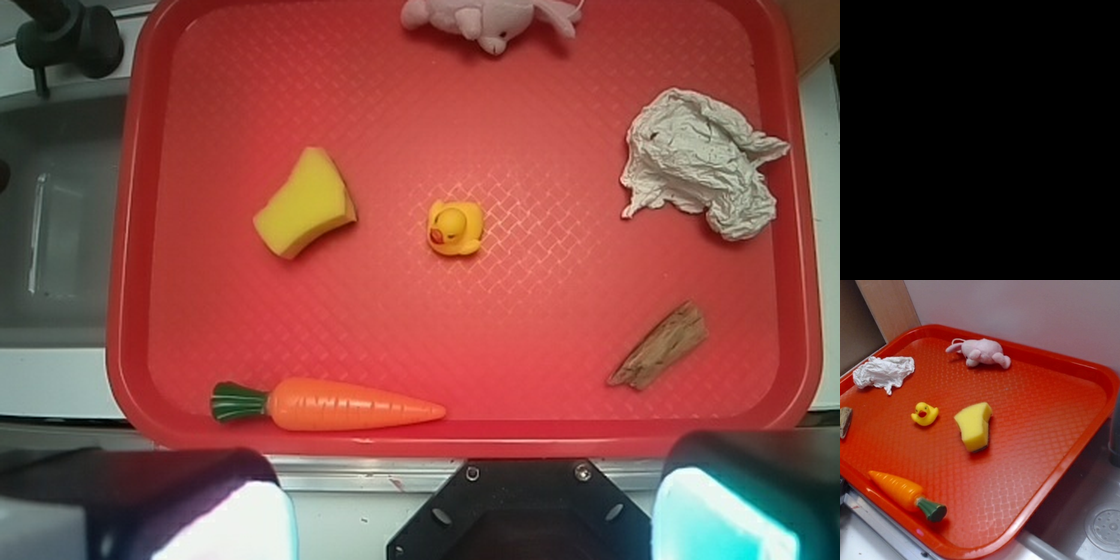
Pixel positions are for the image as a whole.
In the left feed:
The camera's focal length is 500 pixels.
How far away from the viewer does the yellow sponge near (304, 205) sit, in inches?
about 11.0 in
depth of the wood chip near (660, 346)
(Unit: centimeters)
about 28.4 cm
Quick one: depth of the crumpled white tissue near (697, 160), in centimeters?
about 27.0 cm
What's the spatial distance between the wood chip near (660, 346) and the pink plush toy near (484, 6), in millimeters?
about 225 mm
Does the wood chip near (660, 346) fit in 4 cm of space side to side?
yes
